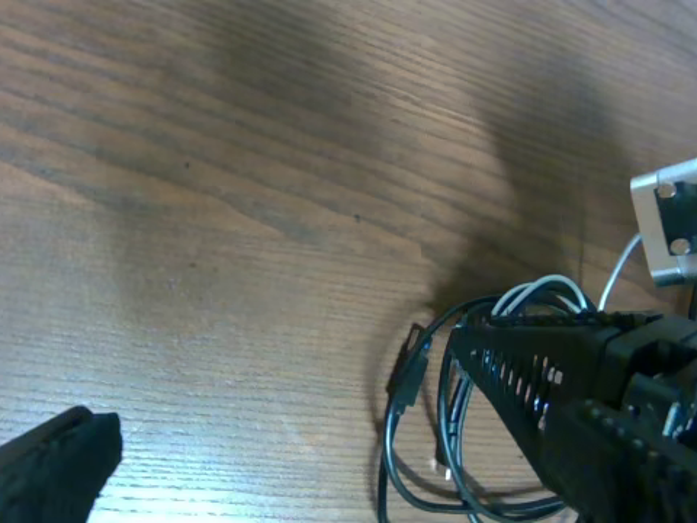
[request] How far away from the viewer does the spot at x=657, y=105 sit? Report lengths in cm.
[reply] 35.0 cm
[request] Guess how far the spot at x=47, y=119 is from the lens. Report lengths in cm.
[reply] 20.0 cm
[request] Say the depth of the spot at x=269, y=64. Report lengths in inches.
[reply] 9.4 in
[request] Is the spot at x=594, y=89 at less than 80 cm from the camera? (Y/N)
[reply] Y
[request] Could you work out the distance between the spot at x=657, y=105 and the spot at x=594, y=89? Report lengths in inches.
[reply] 2.4 in
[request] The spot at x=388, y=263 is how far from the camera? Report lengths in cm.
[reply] 25.9 cm
